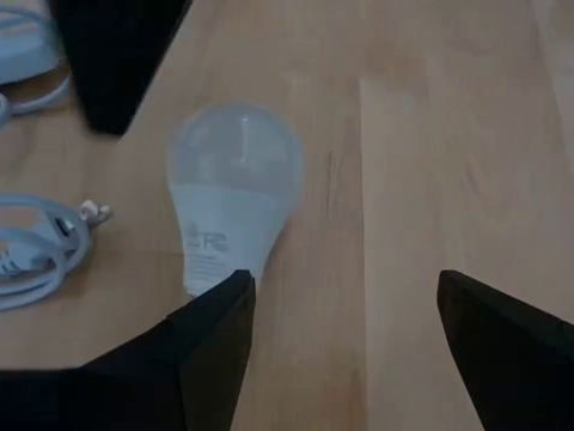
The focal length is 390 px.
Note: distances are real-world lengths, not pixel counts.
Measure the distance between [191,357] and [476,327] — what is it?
61mm

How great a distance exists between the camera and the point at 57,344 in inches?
6.69

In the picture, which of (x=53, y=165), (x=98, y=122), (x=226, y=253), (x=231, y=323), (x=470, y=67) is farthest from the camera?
(x=470, y=67)

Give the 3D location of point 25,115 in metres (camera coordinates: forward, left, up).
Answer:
(0.211, 0.137, 0.052)

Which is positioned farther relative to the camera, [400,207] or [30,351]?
[400,207]

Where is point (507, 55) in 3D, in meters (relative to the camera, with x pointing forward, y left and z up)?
(0.248, -0.146, 0.106)

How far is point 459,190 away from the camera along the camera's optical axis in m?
0.21

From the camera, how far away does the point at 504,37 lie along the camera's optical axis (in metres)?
0.25

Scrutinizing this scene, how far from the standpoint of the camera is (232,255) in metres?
0.17

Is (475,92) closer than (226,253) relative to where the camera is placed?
No

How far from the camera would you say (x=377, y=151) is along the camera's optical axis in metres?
0.21

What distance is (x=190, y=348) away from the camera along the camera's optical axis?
0.209 ft

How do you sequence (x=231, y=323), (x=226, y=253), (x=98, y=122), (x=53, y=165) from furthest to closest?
(x=53, y=165) → (x=226, y=253) → (x=98, y=122) → (x=231, y=323)

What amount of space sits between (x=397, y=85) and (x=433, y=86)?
0.02m

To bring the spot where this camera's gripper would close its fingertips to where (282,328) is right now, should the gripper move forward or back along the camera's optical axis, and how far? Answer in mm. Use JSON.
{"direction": "forward", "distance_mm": 68}

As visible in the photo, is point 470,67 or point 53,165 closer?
point 53,165

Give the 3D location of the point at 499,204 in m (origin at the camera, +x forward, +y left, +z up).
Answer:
(0.206, -0.117, 0.006)

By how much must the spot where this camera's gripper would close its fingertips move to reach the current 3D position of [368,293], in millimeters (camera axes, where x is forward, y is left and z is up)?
(76, -23, -18)

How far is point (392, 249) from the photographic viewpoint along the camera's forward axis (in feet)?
0.63

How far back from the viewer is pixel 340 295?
0.18m

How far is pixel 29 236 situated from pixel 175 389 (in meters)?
0.14

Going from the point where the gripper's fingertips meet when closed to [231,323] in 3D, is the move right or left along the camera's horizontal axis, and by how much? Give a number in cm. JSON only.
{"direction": "left", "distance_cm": 2.8}

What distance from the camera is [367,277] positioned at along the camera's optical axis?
0.19m

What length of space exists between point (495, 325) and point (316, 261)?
116mm

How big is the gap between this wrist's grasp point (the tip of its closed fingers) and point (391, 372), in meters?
0.09

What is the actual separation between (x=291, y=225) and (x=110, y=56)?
4.35 inches

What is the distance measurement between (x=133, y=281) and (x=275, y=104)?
0.12 metres
